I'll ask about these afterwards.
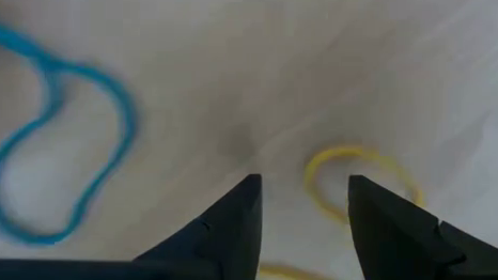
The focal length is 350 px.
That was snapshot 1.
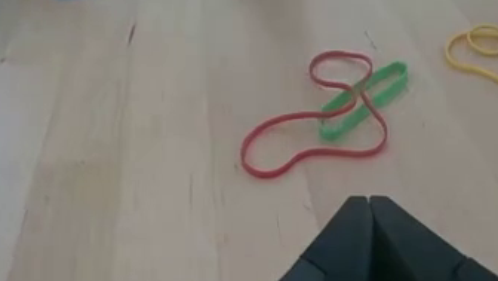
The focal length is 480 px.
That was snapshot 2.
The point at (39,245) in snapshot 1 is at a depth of five inches.
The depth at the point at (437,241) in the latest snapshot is three inches.
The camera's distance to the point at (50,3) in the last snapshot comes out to seventeen inches.
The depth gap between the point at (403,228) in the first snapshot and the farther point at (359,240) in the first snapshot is one inch.
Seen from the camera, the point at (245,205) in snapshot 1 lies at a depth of three inches.
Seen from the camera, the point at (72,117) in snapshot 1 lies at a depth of four inches.
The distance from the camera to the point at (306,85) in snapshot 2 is twelve inches.
